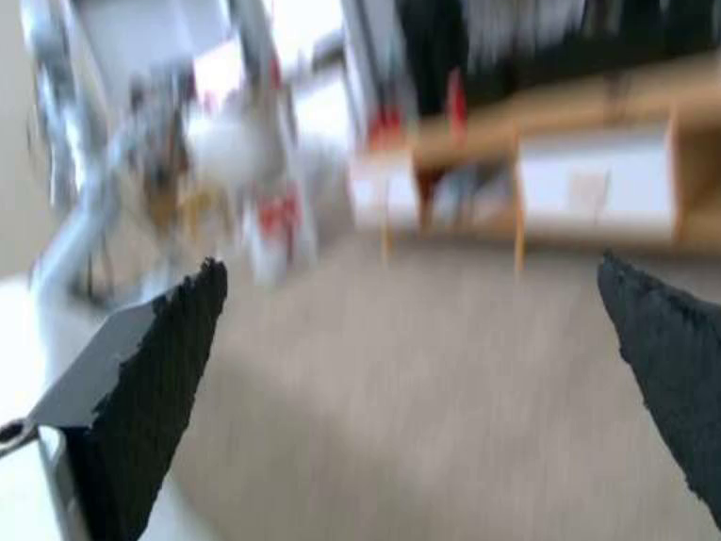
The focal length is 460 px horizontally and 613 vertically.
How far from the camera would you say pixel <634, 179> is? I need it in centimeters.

113.6 centimeters

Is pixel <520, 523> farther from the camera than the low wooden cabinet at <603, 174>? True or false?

False

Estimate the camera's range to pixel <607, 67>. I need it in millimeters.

1354 millimeters

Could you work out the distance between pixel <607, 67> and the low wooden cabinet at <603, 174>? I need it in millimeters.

322 millimeters

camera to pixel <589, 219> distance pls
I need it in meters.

1.266 meters

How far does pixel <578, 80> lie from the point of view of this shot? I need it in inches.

56.7 inches

